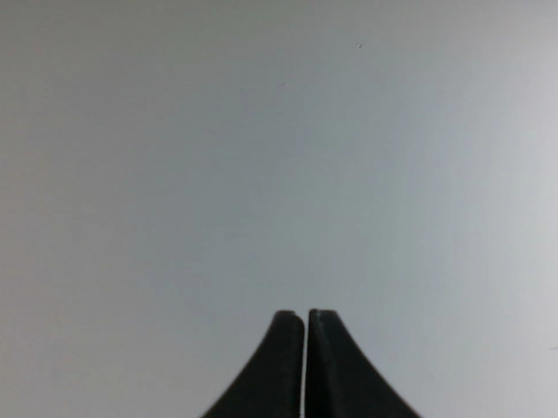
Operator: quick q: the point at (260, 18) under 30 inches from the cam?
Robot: Yes
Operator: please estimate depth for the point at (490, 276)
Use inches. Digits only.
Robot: 12.6
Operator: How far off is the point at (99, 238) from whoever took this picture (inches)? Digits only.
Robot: 12.7
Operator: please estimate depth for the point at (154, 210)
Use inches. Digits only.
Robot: 12.8
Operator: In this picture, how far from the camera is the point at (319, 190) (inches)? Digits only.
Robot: 12.9
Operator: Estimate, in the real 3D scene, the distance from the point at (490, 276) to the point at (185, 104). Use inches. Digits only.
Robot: 8.6
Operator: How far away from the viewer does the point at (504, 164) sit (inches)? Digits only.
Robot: 13.1
